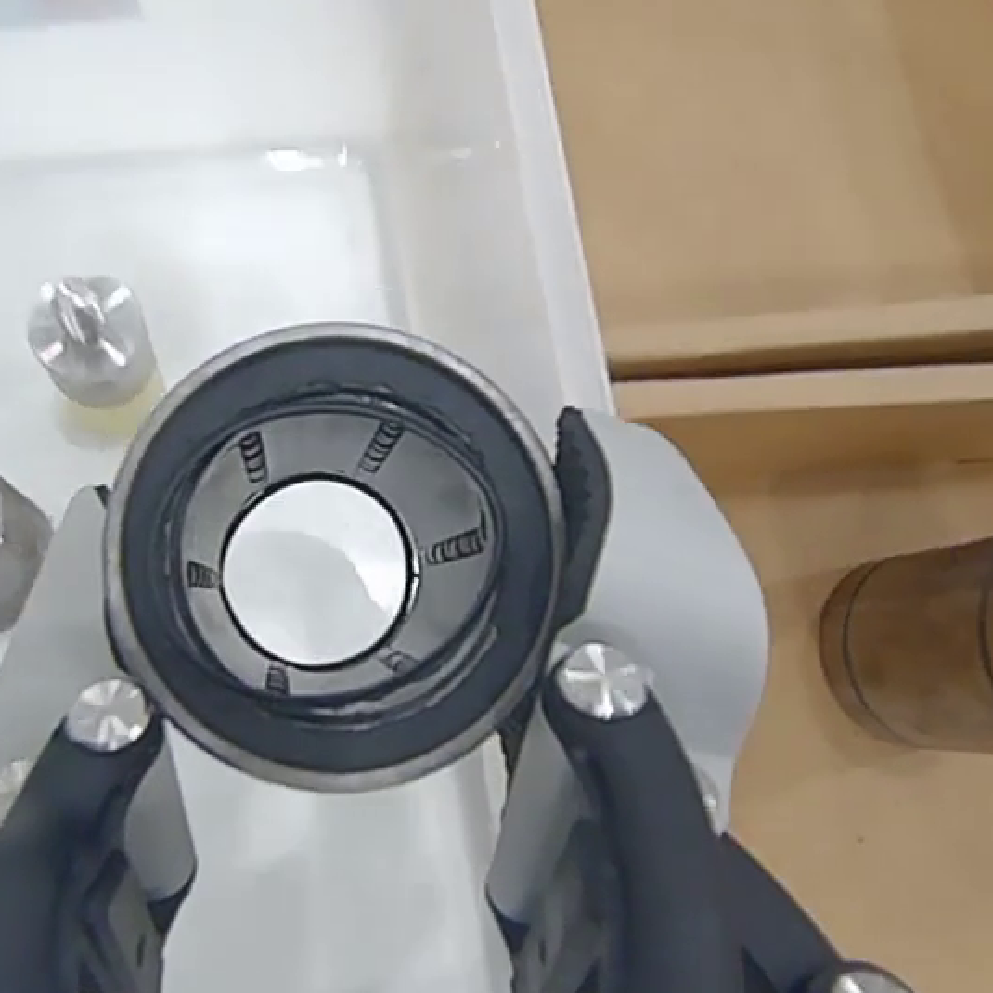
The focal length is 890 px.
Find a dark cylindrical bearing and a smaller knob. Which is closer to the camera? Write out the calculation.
Dark cylindrical bearing: pixel (335, 581), depth ≈ 23.2 cm
Smaller knob: pixel (88, 333), depth ≈ 18.8 cm
Compare the depths: 18.8 < 23.2
Answer: smaller knob
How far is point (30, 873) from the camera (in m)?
0.073
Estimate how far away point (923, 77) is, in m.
0.279
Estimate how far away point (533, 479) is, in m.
0.107
